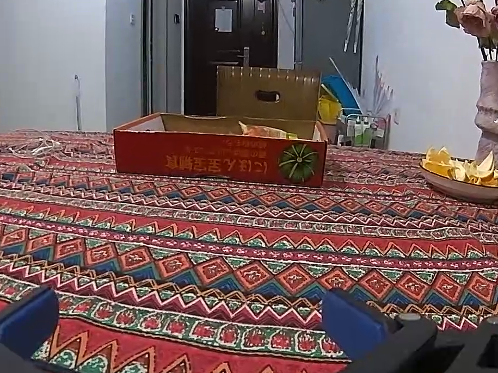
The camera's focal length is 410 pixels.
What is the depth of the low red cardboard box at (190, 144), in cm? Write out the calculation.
Actual size: about 32.3 cm
Opposite edges: (113, 139), (325, 154)
Size in the image = sqrt((325 - 113)^2 + (154 - 139)^2) = 213 px
Distance = focal length * actual size / size in the image = 410 * 32.3 / 213 = 62.2 cm
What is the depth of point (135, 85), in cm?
366.8
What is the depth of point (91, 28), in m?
2.91
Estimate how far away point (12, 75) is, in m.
3.16
